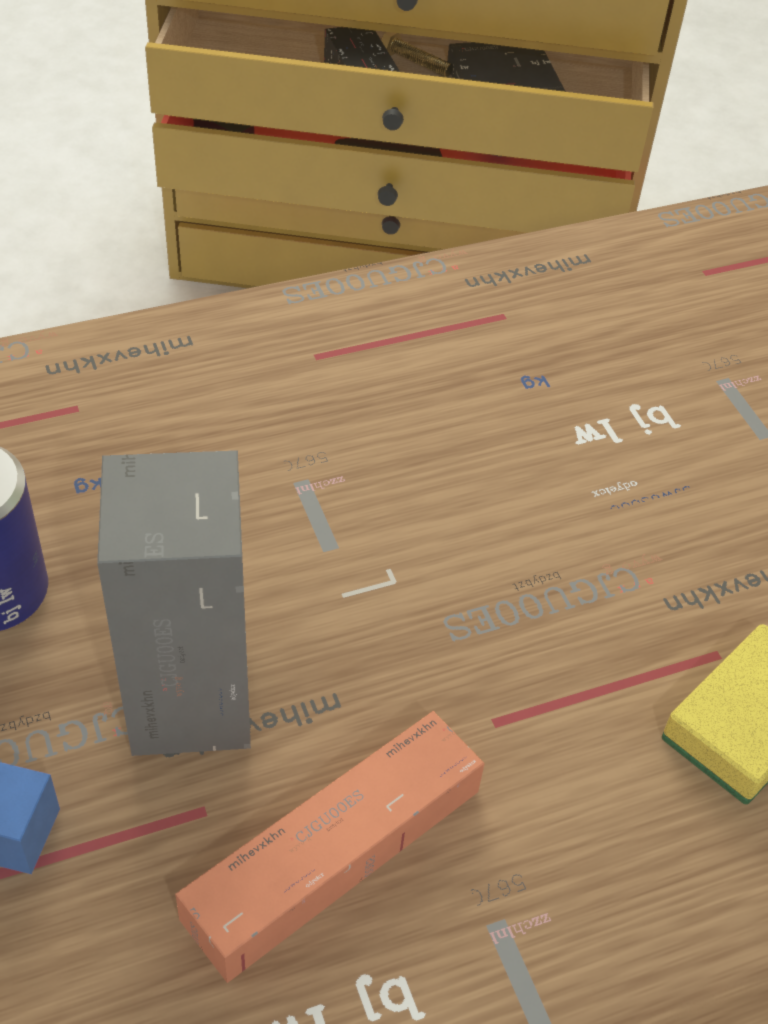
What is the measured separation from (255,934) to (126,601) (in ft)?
0.620

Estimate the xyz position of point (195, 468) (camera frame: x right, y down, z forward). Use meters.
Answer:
(-0.100, -0.023, 0.706)

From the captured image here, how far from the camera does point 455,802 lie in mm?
787

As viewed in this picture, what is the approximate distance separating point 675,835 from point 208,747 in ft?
0.935

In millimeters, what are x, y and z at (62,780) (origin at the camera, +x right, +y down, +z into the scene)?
(-192, 160, 795)

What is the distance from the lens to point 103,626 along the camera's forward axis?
868 mm

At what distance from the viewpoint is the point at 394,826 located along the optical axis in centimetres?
74.8

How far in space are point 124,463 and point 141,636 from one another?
0.305 ft

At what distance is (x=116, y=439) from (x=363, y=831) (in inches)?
14.79

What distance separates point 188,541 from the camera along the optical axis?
0.674 m

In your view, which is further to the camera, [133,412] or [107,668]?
[133,412]

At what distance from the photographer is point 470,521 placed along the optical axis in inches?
37.13

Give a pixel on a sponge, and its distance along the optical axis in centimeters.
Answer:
(728, 721), 81.2 centimeters

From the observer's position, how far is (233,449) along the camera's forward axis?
3.200 ft

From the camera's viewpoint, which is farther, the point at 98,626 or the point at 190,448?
the point at 190,448

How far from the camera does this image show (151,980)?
721mm

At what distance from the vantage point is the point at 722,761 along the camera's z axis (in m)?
0.800

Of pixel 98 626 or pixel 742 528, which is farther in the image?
pixel 742 528
